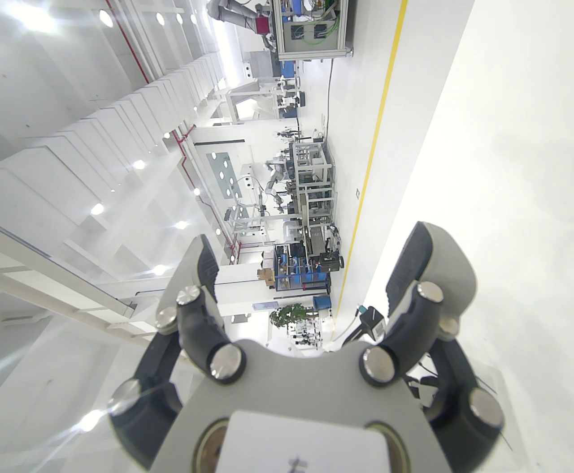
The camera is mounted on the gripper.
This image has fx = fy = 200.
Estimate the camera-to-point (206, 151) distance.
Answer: 6.68 metres
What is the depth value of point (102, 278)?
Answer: 3.24 metres
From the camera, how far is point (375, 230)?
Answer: 2.39 metres
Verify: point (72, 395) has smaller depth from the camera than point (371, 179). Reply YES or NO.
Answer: NO
